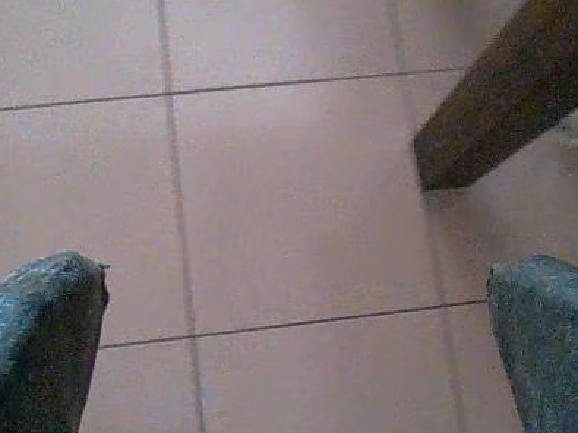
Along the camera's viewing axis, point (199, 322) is 0.674 meters out.
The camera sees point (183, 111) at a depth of 0.730 meters.
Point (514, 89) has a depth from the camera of 0.470 meters.
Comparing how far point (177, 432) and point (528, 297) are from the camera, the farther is point (177, 432).
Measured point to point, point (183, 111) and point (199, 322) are 0.257 meters apart.
